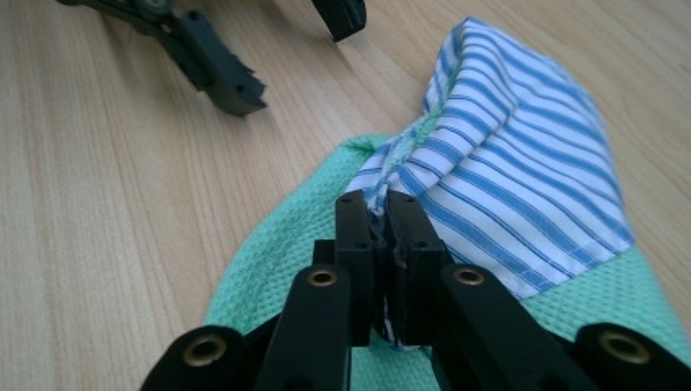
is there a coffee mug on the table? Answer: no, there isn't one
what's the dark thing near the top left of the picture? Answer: it's a black mechanical piece that looks like part of another robot arm or gripper.
From where this photo was taken, how far away is the green waffle cloth at [269, 269]? Answer: Roughly 9.6 centimeters.
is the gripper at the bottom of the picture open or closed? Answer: closed, pinching some fabric
